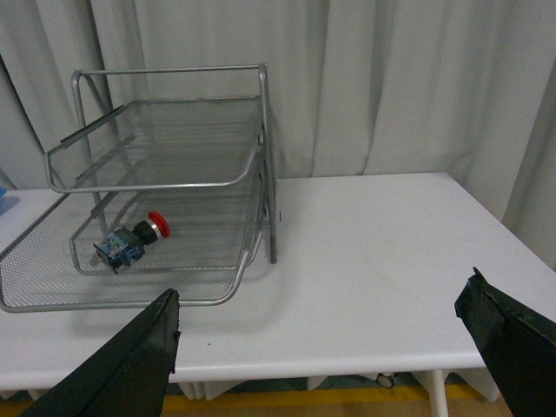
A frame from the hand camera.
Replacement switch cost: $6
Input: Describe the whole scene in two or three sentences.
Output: A white table stands in front of pale grey-white curtains, with a tiered silver mesh rack on its left side. A small device with a red cap and a dark body lies on its side in the rack, while the right side of the table is clear. Two black gripper fingers reach in from the bottom left and right.
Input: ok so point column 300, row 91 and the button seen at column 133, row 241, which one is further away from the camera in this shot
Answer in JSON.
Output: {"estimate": "point column 300, row 91"}
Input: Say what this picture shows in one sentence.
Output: A silver wire mesh rack with a red-topped push-button switch in it stands on a white table in front of pale curtains, with dark gripper fingers at the lower edges.
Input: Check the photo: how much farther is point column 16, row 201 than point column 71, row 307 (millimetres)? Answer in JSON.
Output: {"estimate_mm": 379}
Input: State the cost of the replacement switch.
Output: The replacement switch costs $6.
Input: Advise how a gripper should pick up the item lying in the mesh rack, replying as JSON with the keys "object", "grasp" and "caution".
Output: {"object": "push-button switch with a red cap", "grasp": "approach from the open front and close gently around the dark body", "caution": "avoid pressing the red cap or hitting the tier above"}
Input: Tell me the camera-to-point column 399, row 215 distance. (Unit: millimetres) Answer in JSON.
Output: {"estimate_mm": 618}
